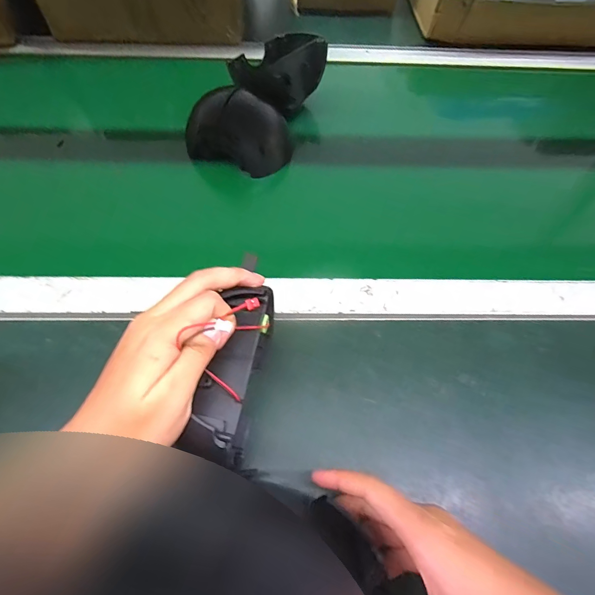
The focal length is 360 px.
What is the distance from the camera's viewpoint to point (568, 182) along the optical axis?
0.565m

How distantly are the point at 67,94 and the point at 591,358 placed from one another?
0.844 m

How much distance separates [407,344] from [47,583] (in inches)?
11.92

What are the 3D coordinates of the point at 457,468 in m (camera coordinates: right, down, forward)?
(0.125, 0.134, 0.280)

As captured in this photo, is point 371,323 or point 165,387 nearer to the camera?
point 165,387

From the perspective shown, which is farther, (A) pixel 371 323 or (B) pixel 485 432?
(A) pixel 371 323

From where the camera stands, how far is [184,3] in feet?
1.737

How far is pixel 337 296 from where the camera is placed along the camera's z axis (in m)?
0.348

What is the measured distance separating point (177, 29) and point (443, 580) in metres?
0.734

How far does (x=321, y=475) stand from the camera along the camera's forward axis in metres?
0.234

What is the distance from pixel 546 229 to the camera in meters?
0.613

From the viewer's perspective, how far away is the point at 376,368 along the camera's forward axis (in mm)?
319

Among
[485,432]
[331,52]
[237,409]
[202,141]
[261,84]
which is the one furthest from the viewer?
[331,52]

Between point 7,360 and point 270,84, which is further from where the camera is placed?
point 270,84

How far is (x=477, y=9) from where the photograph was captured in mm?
549

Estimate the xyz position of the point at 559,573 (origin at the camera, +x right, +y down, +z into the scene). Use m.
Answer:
(0.180, 0.190, 0.246)

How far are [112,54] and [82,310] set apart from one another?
50.1cm

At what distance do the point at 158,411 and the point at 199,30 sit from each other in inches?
24.50

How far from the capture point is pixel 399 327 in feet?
1.109

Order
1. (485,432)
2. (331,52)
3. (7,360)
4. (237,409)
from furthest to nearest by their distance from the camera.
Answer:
(331,52)
(7,360)
(485,432)
(237,409)

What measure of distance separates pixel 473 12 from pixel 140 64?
54.7cm

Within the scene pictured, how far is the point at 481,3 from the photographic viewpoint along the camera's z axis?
541 mm

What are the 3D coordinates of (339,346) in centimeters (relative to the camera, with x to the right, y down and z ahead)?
(3.8, 4.5, 32.7)
